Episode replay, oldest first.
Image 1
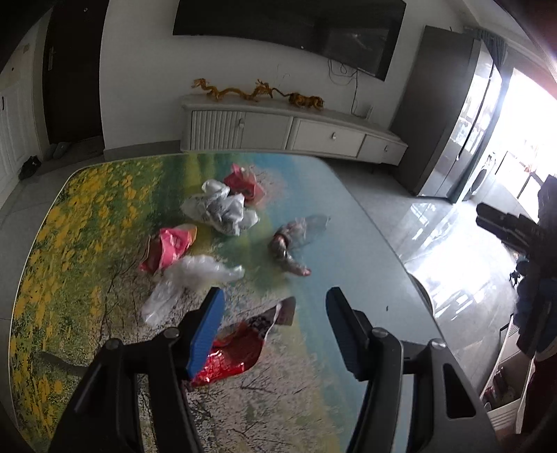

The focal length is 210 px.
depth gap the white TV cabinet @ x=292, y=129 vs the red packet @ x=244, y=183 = 88.9 cm.
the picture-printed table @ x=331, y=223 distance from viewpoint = 32.2 cm.
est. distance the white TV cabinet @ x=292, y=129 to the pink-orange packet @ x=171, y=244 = 120.2 cm.
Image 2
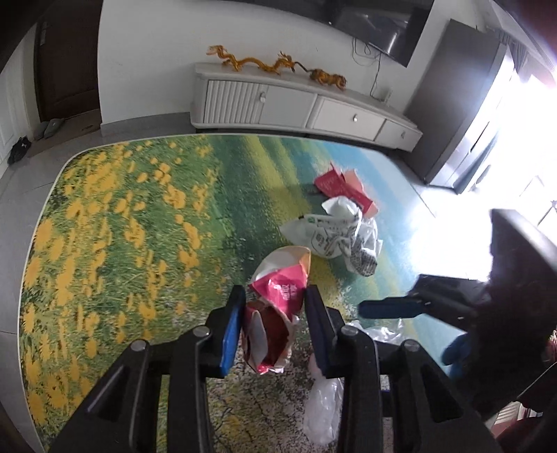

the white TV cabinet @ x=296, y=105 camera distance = 98.6 cm.
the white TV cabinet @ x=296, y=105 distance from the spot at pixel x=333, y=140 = 55.4 cm.
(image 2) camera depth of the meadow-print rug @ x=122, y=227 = 15.8 cm.
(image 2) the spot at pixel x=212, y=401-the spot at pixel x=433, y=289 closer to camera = The spot at pixel x=212, y=401.
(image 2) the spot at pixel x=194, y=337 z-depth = 7.1 cm.
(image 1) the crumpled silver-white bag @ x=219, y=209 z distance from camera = 23.9 cm.
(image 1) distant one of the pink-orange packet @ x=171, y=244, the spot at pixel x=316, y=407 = The pink-orange packet @ x=171, y=244.
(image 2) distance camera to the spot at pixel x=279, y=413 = 10.7 cm.
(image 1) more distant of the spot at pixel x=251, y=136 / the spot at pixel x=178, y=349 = The spot at pixel x=251, y=136.
